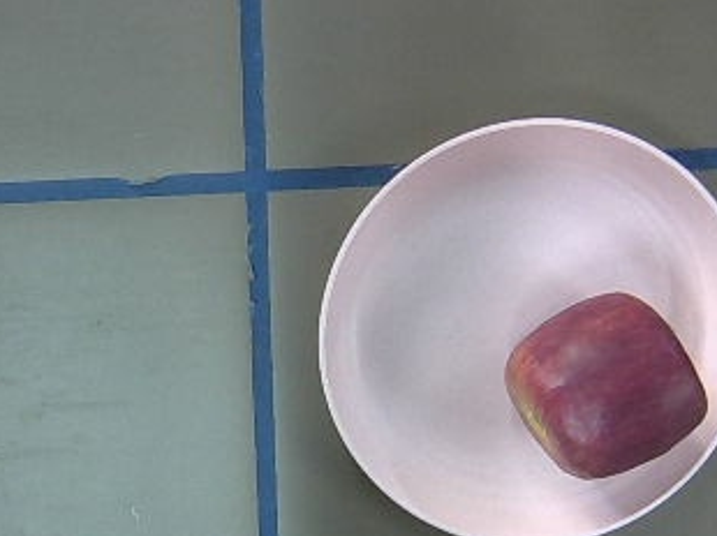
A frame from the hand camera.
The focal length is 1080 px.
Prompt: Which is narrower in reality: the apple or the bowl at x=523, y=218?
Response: apple

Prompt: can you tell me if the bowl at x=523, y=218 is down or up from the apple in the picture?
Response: up

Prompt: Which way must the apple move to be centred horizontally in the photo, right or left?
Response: left

